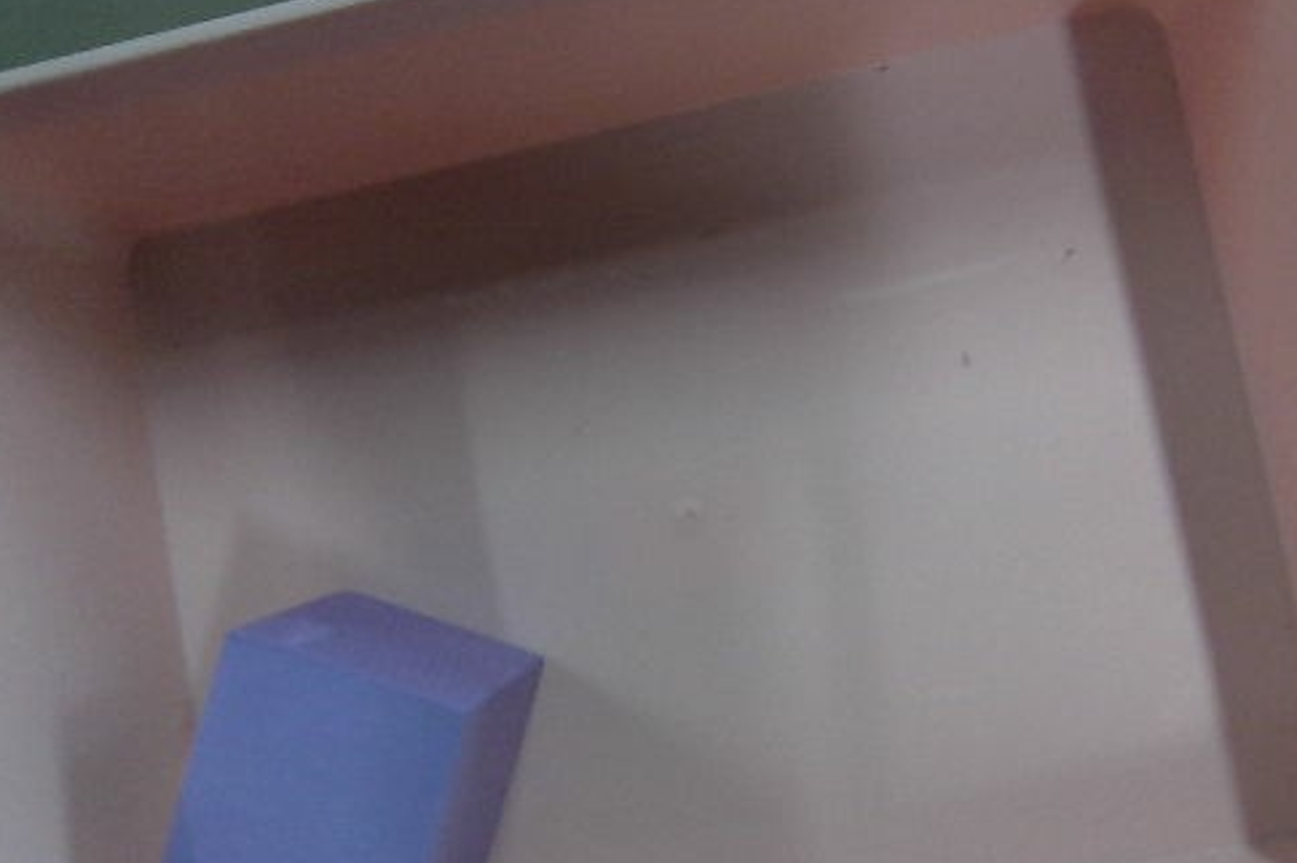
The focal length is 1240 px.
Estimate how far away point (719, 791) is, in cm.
33.8
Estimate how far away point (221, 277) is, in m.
0.36
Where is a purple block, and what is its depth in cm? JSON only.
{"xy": [360, 741], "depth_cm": 28.7}
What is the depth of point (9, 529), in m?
0.31
